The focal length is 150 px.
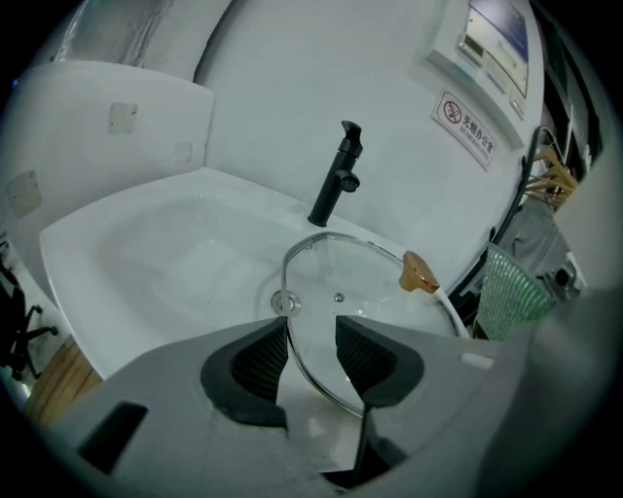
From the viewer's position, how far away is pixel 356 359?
7.1cm

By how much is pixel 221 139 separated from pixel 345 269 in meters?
0.49

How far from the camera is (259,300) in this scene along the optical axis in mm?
260

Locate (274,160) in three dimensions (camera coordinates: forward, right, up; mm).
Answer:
(351, -100, 224)

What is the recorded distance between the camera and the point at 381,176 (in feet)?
1.11

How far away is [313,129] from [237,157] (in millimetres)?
224

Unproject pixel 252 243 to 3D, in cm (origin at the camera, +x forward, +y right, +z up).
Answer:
(29.9, -12.6, 0.4)

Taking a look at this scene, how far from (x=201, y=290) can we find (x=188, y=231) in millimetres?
124

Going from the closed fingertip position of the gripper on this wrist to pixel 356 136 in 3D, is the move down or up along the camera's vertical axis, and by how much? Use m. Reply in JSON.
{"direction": "up", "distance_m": 0.230}

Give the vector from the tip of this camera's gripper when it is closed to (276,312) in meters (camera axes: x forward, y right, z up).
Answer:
(0.149, -0.073, -0.073)

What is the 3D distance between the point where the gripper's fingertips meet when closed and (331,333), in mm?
196

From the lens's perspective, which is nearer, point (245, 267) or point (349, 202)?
point (245, 267)

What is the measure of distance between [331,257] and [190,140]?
47.5 centimetres

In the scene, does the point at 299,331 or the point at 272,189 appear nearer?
the point at 299,331

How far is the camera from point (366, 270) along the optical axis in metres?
0.31

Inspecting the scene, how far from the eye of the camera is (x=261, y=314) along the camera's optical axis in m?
0.24

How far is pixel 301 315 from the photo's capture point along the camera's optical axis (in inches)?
10.61

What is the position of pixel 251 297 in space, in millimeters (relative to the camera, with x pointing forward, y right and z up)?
(257, -113, -97)

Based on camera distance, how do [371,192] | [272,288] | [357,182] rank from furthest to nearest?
[371,192]
[272,288]
[357,182]

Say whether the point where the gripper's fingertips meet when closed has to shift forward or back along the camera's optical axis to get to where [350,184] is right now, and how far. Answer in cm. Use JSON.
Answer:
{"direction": "forward", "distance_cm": 8.3}

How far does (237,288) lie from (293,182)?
29.2cm

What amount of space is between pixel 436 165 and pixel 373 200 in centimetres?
21.0

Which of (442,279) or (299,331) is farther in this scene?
(442,279)

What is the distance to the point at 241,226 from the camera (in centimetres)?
28.6

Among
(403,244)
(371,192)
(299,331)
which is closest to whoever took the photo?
(299,331)

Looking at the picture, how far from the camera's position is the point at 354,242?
11.99 inches

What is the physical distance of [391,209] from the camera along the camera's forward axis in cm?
37.2
